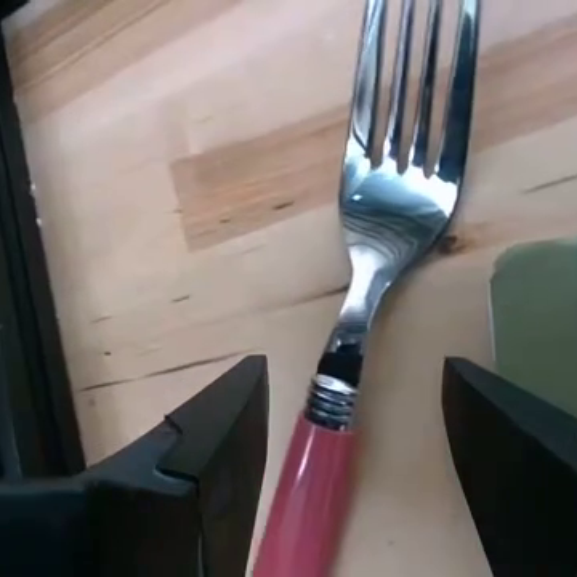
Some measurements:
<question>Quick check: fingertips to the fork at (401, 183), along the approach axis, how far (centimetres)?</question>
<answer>Around 1.5 cm</answer>
